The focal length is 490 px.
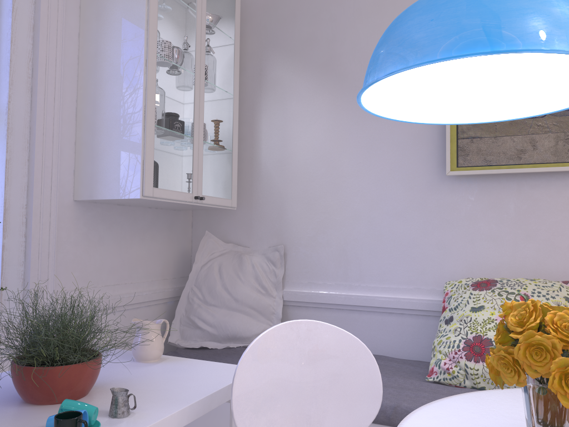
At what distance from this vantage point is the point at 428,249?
2.52 metres

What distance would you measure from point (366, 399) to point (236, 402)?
38 cm

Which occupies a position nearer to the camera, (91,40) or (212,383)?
(212,383)

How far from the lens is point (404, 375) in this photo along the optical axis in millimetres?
2156

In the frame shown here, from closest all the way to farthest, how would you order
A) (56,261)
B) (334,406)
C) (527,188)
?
(334,406)
(56,261)
(527,188)

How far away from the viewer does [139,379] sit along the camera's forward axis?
157 cm

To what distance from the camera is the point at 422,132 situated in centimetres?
256

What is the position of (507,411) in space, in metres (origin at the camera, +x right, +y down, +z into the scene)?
(0.58, 0.52, 1.29)

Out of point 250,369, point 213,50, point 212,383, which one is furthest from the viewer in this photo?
point 213,50

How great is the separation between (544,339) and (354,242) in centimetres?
185

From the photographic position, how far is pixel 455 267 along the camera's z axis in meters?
2.46

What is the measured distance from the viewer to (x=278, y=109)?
114 inches

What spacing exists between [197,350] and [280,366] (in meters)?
1.34

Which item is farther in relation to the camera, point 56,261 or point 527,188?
point 527,188

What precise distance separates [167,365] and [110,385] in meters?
0.28

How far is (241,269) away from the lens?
281 centimetres

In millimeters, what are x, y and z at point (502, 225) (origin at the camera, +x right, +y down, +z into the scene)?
(1053, 58, 2384)

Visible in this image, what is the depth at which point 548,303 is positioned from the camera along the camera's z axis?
2.02 meters

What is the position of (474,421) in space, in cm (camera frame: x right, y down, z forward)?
(47, 51, 122)

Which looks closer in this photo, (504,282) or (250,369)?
(250,369)

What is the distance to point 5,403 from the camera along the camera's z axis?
1.33 m

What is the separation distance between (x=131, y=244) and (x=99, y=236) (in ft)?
0.78

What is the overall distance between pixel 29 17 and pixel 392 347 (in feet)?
7.54
